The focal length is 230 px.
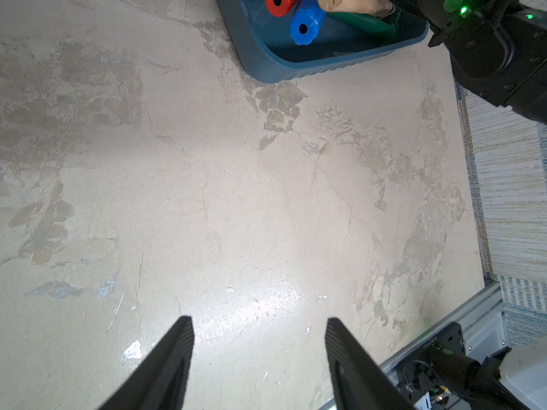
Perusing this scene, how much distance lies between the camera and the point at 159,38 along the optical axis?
25.8cm

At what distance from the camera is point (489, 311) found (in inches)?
22.45

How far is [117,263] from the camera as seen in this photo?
0.760 ft

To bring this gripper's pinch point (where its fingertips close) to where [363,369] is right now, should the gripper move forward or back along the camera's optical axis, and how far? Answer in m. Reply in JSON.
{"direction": "back", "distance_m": 0.026}

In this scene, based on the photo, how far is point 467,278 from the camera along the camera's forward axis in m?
0.538

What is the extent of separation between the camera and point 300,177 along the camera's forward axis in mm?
340

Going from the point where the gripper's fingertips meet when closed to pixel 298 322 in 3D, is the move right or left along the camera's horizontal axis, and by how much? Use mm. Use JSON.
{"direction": "right", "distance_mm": 39}

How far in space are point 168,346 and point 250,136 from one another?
267 millimetres

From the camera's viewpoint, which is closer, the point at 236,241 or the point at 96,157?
the point at 96,157

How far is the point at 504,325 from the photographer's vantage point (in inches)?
23.58

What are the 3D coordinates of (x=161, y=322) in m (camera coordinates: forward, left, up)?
(0.249, 0.123, -0.120)

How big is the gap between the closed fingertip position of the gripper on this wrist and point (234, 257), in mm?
199

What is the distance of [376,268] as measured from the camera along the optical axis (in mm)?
405

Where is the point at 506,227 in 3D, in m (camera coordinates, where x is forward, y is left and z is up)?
(0.573, -0.551, -0.049)

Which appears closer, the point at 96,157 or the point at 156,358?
the point at 156,358

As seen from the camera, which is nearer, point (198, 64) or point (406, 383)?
point (198, 64)

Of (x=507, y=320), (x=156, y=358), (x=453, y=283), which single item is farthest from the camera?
(x=507, y=320)

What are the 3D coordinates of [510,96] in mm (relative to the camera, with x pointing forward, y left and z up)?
(204, -202, 87)

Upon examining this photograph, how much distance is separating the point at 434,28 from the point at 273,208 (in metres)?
0.240

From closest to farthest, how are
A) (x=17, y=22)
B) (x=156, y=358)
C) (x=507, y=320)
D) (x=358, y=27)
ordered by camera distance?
(x=156, y=358)
(x=17, y=22)
(x=358, y=27)
(x=507, y=320)

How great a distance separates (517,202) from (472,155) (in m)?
0.132

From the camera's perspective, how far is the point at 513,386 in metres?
0.319

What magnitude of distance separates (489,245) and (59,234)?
2.780 feet

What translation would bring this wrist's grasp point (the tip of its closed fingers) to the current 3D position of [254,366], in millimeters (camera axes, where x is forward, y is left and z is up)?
(200, 21, -145)

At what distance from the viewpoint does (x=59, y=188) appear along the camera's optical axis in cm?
21.2

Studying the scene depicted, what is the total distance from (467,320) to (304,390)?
16.79 inches

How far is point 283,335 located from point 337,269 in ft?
0.401
